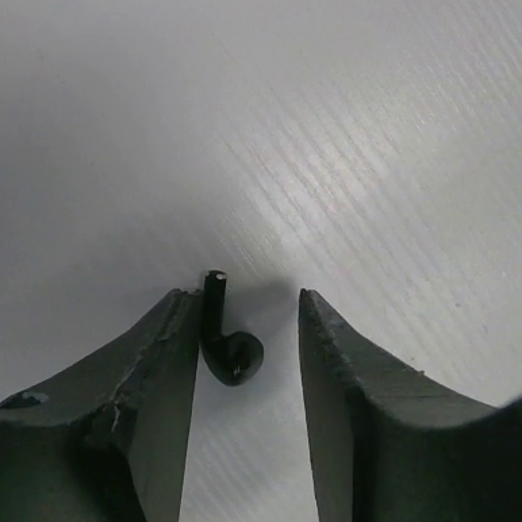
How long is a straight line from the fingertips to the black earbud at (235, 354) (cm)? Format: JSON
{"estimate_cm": 1.5}
